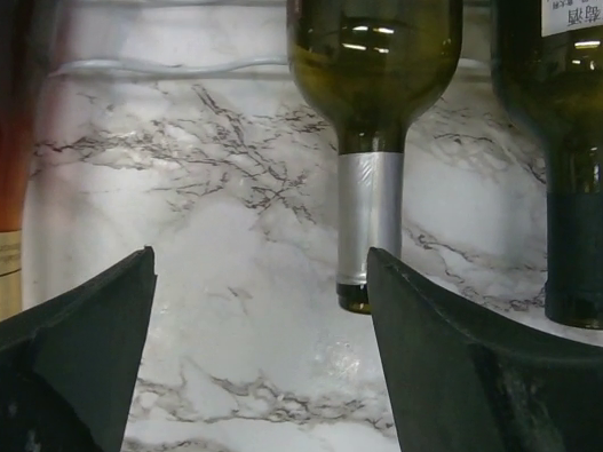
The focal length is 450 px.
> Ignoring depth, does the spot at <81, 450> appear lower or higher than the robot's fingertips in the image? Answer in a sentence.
In the image, the spot at <81, 450> appears lower than the robot's fingertips.
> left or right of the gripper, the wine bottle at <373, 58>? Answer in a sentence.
To grasp the wine bottle at <373, 58>, the jaws have to slide right.
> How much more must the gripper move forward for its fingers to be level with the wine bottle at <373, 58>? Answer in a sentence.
For the fingertips to be even with the wine bottle at <373, 58>, the arm must advance 72 mm.
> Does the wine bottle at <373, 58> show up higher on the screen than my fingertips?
Yes.
